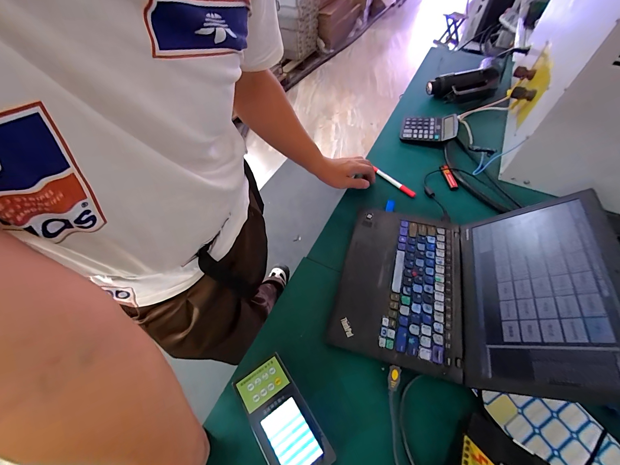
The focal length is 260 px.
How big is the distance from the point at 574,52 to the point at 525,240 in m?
0.389

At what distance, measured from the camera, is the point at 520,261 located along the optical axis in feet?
1.393

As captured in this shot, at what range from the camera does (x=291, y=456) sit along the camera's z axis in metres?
0.332

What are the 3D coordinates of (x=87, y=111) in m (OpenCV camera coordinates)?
(-0.150, -0.081, 0.178)

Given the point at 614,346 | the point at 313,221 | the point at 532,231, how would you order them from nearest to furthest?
1. the point at 614,346
2. the point at 532,231
3. the point at 313,221

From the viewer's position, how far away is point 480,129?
35.72 inches

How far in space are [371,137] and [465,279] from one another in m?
1.906

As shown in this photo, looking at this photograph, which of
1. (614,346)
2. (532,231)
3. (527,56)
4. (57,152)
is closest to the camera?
(57,152)

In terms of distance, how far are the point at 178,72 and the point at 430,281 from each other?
469 mm

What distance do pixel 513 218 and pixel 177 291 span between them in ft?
2.044

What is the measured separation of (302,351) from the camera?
0.425 metres

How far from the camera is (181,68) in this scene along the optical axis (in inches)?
8.65

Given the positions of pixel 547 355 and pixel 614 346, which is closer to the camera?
pixel 614 346

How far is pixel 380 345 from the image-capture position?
0.417 meters

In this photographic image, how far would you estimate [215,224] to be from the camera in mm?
413

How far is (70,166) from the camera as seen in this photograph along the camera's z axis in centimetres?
18.3

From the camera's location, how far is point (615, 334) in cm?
29.9

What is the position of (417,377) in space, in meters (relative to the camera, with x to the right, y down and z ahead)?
(0.160, 0.215, 0.390)

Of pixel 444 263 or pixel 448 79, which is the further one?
pixel 448 79

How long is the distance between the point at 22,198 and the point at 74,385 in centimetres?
12.3

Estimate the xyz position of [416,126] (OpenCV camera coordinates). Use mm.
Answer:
(312, -308, 769)

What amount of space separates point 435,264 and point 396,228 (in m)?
0.105

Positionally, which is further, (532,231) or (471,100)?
(471,100)
